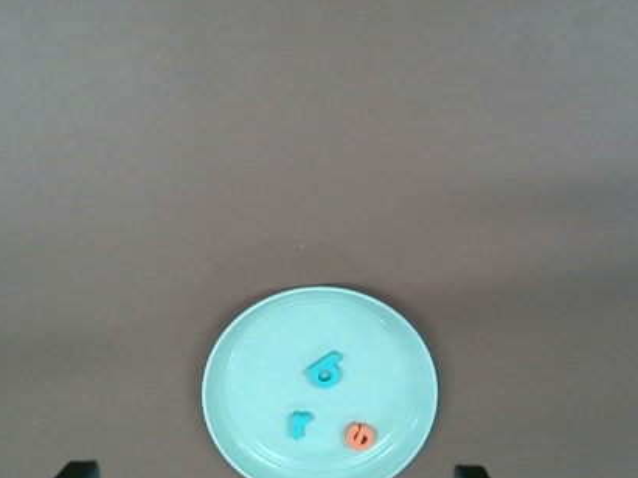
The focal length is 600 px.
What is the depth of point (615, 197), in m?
0.489
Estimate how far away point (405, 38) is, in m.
0.457
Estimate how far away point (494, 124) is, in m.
0.474
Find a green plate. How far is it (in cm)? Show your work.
Position in the image: (256, 382)
Edge pixels: (202, 393), (438, 393)
Size in the image = 438 - 202 = 236 px
Real size: about 19.9 cm
Depth = focal length * real size / size in the image = 600 * 19.9 / 236 = 50.6 cm
